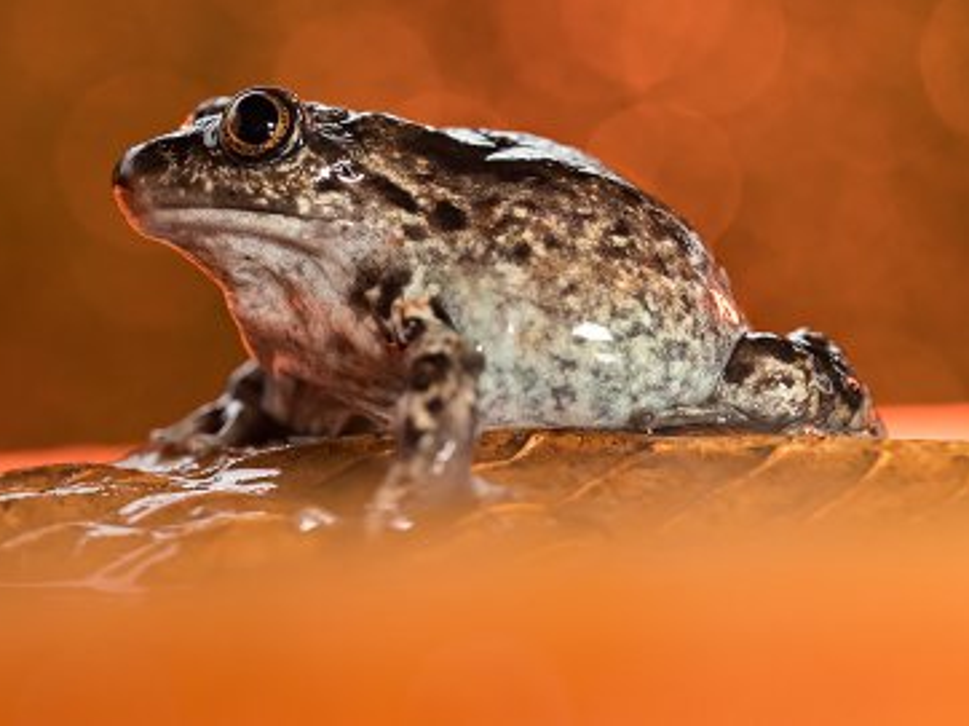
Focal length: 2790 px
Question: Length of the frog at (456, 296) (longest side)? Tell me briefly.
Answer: Measured along its longest side, the frog at (456, 296) is about 5.1 centimetres.

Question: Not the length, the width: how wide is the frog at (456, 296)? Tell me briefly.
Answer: In reality, the frog at (456, 296) is 2.7 centimetres wide.

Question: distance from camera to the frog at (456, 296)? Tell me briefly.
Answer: The depth of the frog at (456, 296) is 17.9 centimetres.

